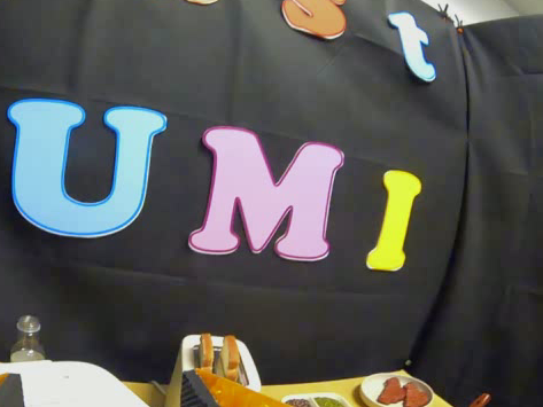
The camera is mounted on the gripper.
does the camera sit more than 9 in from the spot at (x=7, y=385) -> nope
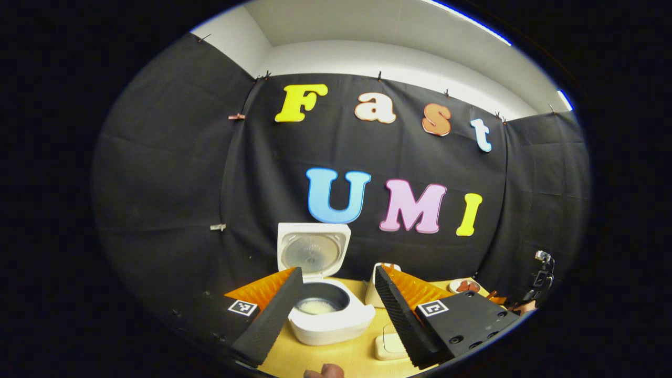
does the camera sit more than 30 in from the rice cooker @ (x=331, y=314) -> nope
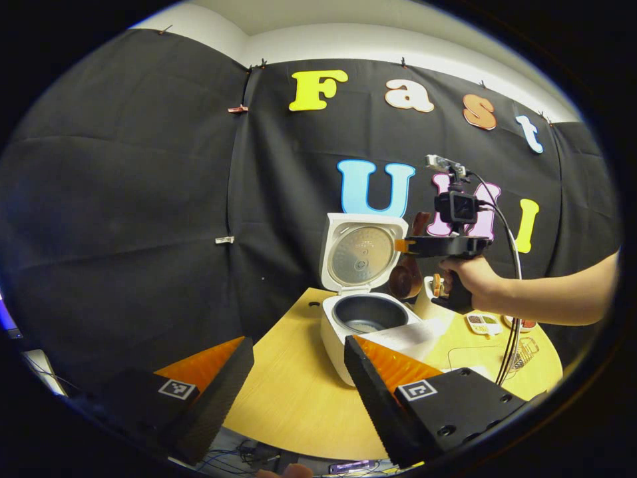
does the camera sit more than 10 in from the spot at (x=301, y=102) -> yep
